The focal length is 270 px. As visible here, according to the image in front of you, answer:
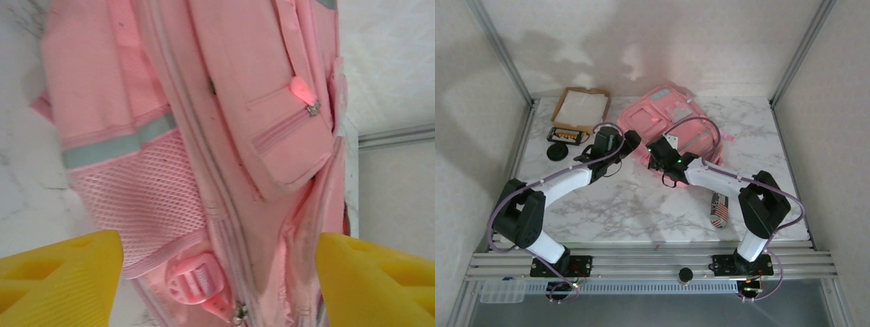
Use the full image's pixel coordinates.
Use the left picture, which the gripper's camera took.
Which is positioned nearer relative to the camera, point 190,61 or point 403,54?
point 190,61

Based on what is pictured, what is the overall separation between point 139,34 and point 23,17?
0.335ft

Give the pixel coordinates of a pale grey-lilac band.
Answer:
[113,149]

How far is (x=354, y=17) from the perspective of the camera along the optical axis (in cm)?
41.2

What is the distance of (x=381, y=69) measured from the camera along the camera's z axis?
1.642 ft

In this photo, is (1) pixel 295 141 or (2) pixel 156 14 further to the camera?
(1) pixel 295 141

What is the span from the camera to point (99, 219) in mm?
148

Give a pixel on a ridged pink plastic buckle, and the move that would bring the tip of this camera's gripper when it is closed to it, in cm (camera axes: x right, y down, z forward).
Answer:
(195, 282), offset (-1.5, 5.4, 9.0)

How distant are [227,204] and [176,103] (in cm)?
6.4

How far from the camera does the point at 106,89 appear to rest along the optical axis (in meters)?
0.142

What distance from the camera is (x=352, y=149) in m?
0.675

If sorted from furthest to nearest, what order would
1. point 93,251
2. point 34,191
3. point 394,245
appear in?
1. point 394,245
2. point 34,191
3. point 93,251

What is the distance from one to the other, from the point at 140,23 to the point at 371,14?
40.5cm

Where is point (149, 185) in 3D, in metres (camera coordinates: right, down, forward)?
(-0.041, 0.014, 0.165)

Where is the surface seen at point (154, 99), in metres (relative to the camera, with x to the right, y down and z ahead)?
(-0.037, -0.038, 0.160)

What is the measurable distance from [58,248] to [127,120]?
88 millimetres

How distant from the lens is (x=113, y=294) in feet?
0.294

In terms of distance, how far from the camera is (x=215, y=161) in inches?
5.95

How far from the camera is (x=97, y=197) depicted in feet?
0.472
